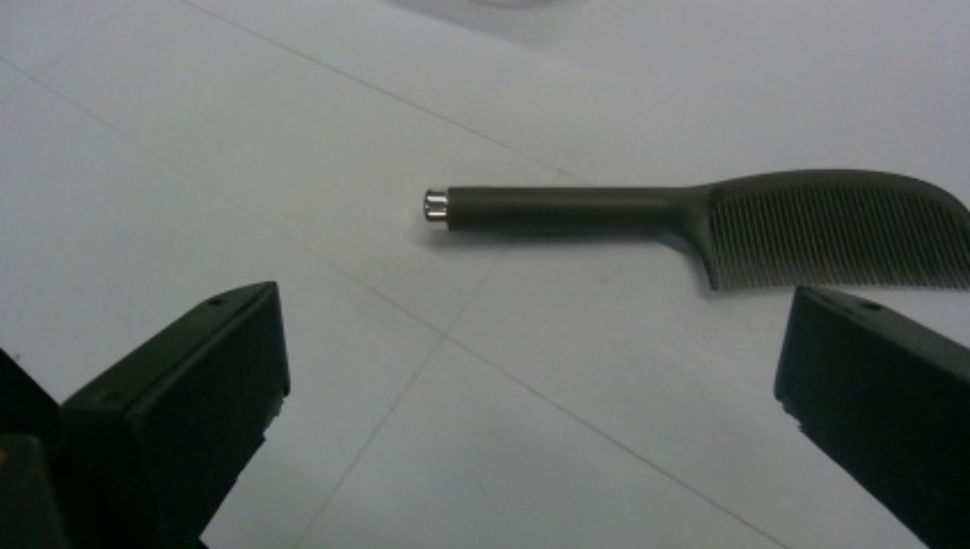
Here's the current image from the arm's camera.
- Of two statements, 'the handle is left of the centre' and 'the handle is right of the centre', which is true, the second or the first?
- The second.
- Camera's view: is rightward or leftward the way to push the dark plastic comb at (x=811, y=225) so it ends up touching the handle?
- Leftward.
- Would nudging the camera leftward bring the dark plastic comb closer to the middle of the view?
- No.
